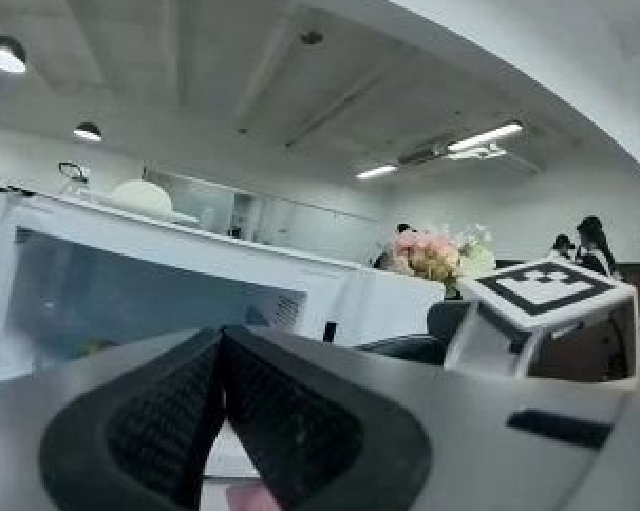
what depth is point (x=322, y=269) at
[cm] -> Close to 31.9 centimetres.
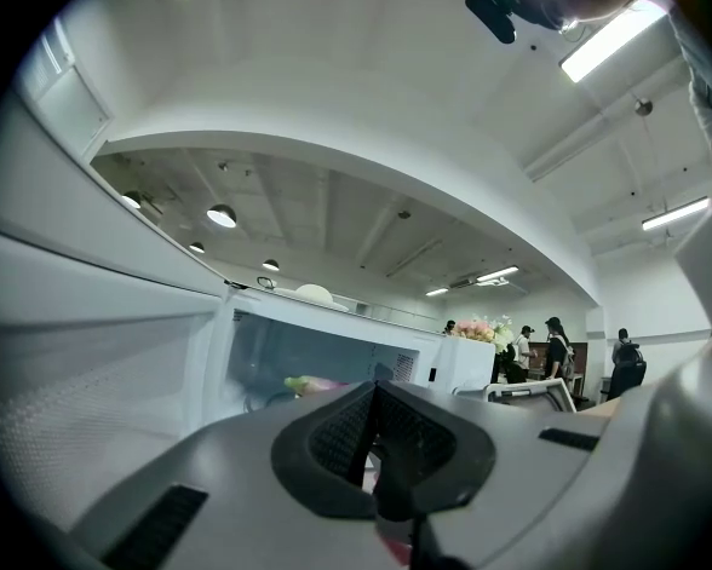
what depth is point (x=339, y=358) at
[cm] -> Close to 46.5 centimetres.
